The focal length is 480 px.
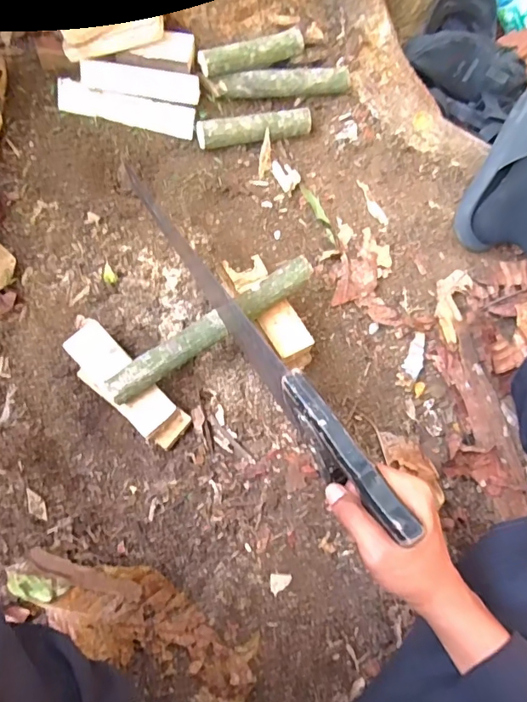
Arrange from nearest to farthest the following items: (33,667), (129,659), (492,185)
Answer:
1. (33,667)
2. (129,659)
3. (492,185)

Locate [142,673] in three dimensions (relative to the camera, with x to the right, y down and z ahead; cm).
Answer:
(-13.5, 35.9, 53.1)

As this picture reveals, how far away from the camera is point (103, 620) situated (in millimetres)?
521

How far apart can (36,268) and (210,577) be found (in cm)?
45.9

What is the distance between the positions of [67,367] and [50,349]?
0.033 m

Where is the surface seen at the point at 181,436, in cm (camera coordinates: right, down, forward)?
(-10.4, 10.8, 60.3)

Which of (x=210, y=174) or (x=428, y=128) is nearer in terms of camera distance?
(x=210, y=174)

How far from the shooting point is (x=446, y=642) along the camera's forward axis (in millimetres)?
382

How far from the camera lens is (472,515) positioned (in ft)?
2.043

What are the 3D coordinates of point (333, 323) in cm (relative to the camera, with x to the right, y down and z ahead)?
(10.0, -3.9, 68.0)

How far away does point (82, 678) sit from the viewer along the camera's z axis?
35.7 cm

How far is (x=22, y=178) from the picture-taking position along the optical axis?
66.7cm

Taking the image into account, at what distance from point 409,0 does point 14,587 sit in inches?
43.46

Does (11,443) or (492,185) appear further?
(492,185)

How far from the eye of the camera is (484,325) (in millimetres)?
692

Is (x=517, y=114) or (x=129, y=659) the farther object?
(x=517, y=114)

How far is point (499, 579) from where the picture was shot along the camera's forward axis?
44.8 centimetres

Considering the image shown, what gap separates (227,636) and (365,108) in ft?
2.544

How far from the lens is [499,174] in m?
0.750

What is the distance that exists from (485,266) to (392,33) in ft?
1.319

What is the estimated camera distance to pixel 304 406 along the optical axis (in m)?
0.420

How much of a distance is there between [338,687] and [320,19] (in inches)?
35.72

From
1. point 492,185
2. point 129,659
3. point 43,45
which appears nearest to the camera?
point 129,659
